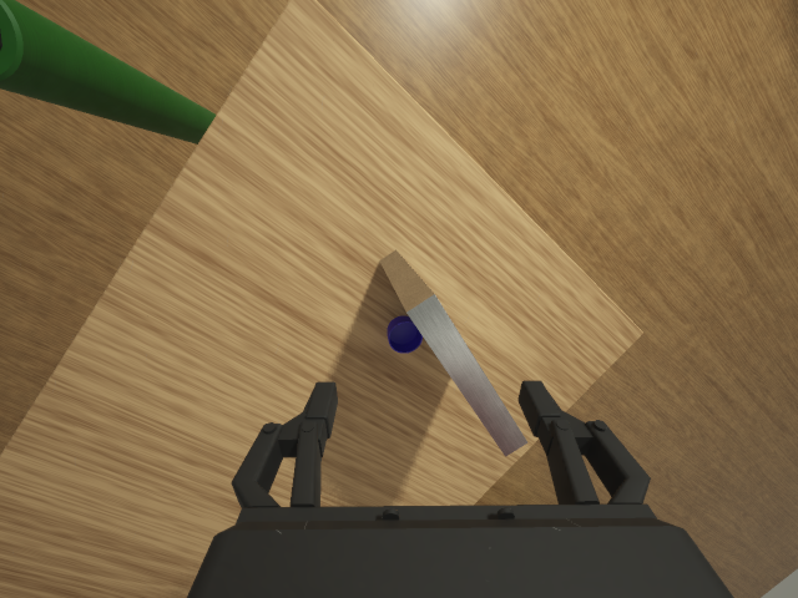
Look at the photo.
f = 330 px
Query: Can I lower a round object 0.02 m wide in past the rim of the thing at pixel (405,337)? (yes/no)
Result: yes
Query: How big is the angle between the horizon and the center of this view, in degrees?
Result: 69 degrees
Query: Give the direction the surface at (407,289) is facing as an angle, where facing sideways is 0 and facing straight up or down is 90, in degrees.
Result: 0 degrees
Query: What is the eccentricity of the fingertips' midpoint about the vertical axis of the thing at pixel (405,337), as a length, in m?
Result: 0.13 m
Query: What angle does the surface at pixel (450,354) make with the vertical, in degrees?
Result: 90 degrees
